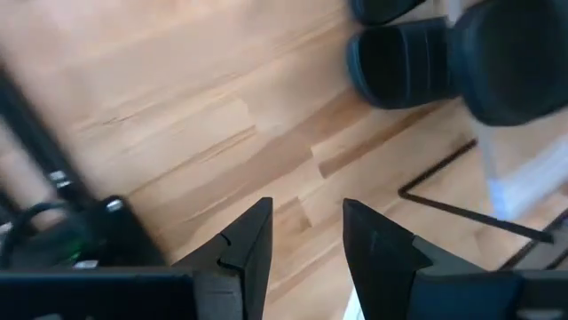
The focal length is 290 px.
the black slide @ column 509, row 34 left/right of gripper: right
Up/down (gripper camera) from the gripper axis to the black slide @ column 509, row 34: up
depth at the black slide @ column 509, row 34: 203 mm
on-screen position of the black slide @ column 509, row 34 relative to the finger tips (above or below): above
